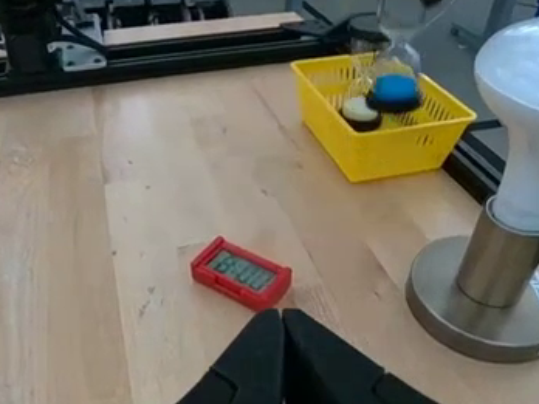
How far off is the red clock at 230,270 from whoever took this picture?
about 34.5cm

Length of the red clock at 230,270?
about 6.5cm

